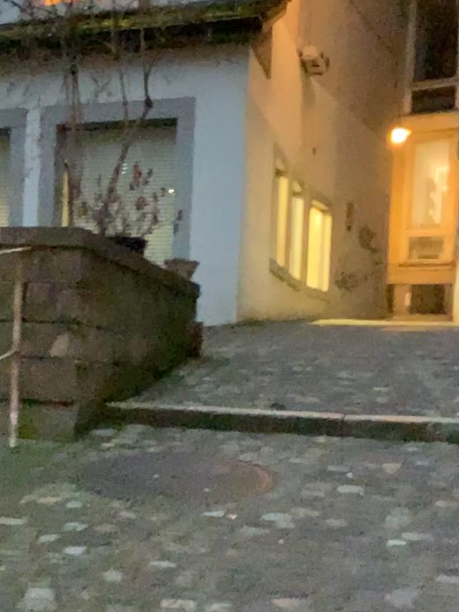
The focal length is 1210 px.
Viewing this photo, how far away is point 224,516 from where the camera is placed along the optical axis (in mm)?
3906

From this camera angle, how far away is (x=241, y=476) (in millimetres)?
4367

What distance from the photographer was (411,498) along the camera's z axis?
4.18m

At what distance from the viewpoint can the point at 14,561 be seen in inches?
134

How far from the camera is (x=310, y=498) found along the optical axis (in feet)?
13.6
